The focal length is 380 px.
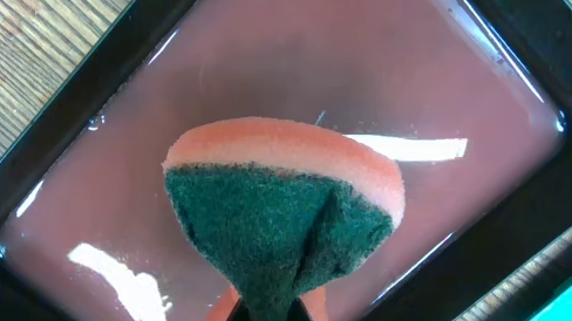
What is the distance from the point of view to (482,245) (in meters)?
0.19

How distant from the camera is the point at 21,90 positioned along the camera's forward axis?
0.18m

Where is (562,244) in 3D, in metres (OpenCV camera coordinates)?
(0.149, 0.045, 0.208)

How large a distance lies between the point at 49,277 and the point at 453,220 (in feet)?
0.71

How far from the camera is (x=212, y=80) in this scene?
0.18 metres

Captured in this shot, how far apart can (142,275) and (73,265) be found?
0.123ft

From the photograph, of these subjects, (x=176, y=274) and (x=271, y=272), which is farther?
(x=176, y=274)

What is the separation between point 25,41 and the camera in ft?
0.60

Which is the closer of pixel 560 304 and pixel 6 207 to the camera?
pixel 6 207

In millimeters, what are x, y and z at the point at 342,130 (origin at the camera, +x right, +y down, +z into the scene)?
(28, -14, 190)

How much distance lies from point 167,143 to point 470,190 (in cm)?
15.5

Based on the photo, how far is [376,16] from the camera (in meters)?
0.18

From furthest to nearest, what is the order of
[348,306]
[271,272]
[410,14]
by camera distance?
[348,306], [410,14], [271,272]

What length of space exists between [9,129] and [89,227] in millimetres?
64

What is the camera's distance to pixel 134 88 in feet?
0.60

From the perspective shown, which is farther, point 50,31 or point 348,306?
point 348,306

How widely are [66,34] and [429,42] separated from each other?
0.17m

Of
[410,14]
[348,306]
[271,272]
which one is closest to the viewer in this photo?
[271,272]

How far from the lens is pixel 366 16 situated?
0.18 m

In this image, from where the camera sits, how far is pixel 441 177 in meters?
0.20

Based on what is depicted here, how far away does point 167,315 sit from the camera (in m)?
0.20

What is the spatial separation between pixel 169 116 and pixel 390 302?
150 millimetres

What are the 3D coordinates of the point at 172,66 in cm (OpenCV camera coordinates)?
(-5.4, -4.5, 18.1)
